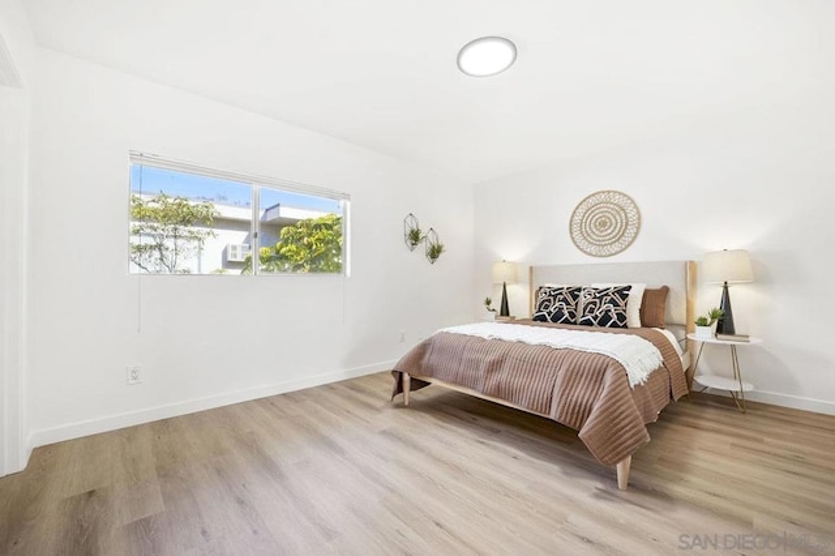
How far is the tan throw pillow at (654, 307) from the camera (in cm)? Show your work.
Edges: (656, 288), (651, 327)
Physical size ~ 35.9 cm
Size in pixels = sqrt((656 - 651)**2 + (327 - 288)**2) = 39 px
Focal length ~ 340 px
Depth = focal length * physical size / size in pixels = 340 * 35.9 / 39 = 313.0 cm
